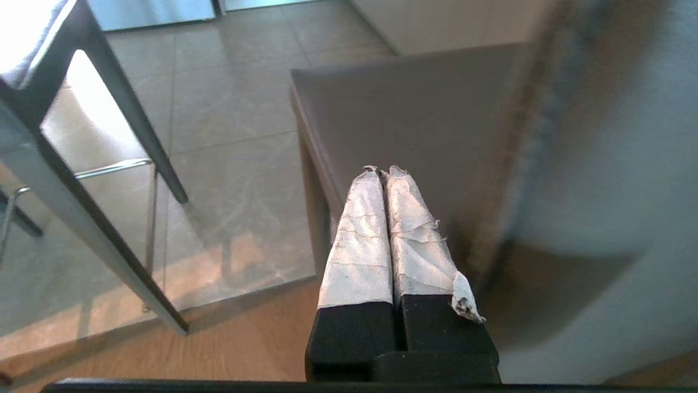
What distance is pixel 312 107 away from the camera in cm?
40.1

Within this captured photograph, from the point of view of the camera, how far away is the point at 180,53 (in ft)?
5.634

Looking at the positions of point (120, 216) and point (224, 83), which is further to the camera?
point (224, 83)

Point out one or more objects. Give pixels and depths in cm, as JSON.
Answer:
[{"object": "seat", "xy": [409, 108], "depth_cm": 39.6}]

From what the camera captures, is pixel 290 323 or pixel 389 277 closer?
pixel 389 277

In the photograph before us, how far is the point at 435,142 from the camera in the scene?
0.355m

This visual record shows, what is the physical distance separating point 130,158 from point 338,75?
105.3 centimetres

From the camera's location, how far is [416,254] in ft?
0.295

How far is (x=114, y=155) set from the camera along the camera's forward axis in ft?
3.963

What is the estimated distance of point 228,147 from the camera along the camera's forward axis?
123.7cm

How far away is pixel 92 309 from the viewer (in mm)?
831

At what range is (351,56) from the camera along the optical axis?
67.18 inches

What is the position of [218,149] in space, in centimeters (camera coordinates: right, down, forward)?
(-46.2, -18.5, 123.2)

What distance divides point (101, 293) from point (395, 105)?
87.3 centimetres

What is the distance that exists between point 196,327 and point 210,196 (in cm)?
41.6

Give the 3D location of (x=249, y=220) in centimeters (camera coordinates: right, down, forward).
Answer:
(-29.1, 5.2, 101.8)

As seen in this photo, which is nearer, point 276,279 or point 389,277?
point 389,277

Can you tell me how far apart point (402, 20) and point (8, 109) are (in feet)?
4.443
